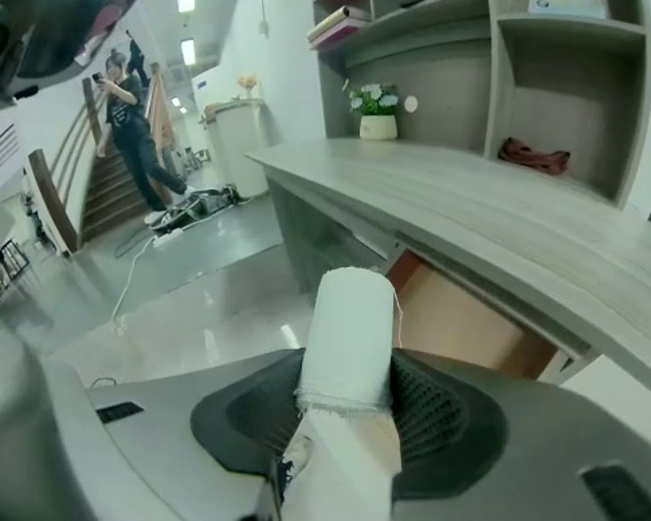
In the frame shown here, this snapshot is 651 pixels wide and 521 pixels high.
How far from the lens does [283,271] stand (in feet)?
3.98

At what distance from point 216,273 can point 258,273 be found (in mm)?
232

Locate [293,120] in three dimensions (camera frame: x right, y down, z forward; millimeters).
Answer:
(-303, -1166, 1496)

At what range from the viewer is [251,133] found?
5.727ft

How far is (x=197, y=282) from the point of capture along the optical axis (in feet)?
3.50

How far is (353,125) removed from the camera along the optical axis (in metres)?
0.90

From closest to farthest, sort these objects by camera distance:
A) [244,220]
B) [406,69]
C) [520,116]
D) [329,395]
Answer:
1. [329,395]
2. [520,116]
3. [406,69]
4. [244,220]

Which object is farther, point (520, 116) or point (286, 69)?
point (286, 69)

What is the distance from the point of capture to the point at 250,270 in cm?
117.5

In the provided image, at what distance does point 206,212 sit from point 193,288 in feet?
3.32

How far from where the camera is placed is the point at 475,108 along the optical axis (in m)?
0.41

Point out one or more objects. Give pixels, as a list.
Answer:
- person [129, 117]
- drawer [463, 321]
- desk [517, 230]
- small white roll [349, 318]

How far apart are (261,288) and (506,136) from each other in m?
1.26

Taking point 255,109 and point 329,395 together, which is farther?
point 255,109

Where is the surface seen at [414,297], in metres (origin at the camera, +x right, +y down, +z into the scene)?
(0.122, 0.053, 0.265)

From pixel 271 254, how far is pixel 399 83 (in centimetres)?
106.5

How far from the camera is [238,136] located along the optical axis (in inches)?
67.16

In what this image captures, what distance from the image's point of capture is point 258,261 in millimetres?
1187
